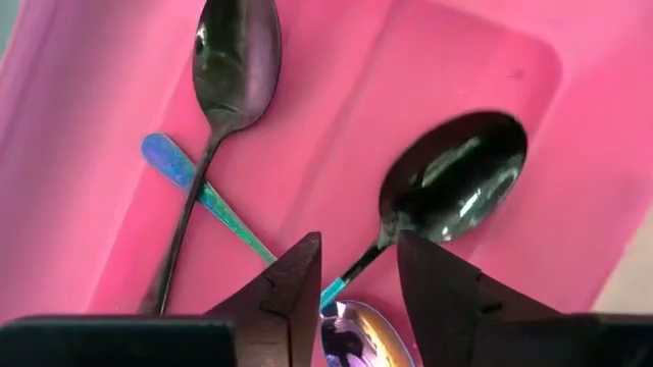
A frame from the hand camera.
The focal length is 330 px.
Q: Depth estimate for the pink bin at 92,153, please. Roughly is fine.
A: Approximately 16 centimetres.
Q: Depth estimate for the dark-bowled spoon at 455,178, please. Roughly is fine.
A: Approximately 12 centimetres.
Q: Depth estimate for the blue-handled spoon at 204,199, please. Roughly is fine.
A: Approximately 16 centimetres.
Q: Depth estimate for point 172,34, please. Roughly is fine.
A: Approximately 16 centimetres.
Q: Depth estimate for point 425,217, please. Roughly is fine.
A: Approximately 12 centimetres.
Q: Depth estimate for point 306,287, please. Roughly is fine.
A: Approximately 7 centimetres.
